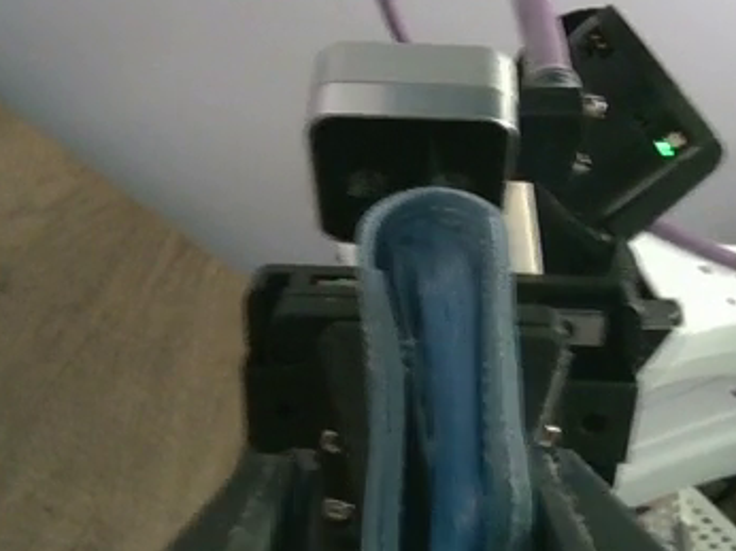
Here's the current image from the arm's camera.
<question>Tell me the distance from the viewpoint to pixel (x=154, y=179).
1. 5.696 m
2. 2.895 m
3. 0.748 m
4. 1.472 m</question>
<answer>3</answer>
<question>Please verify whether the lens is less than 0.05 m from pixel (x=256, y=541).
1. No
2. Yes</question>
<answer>1</answer>
